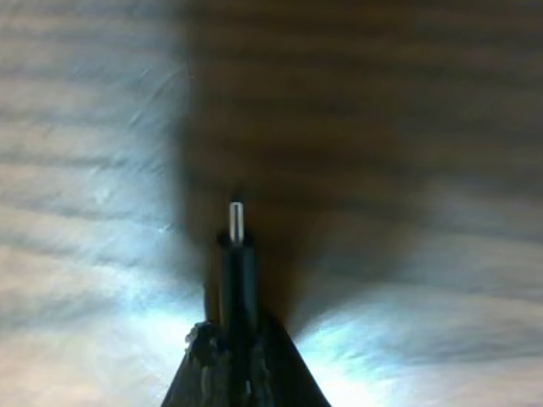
<question>Between the surface at (246, 7) and the surface at (334, 255), what's the distance?
A: 20.9 cm
B: 7.5 cm
C: 4.5 cm
D: 12.5 cm</question>
<answer>C: 4.5 cm</answer>
<question>I need the actual distance from the surface at (86, 110) to the surface at (17, 157), not the on-screen one.</question>
<answer>1.8 cm.</answer>
<question>How far is the surface at (222, 349) from where the picture was taken?
A: 1.4 cm
B: 4.6 cm
C: 2.5 cm
D: 8.4 cm</question>
<answer>D: 8.4 cm</answer>
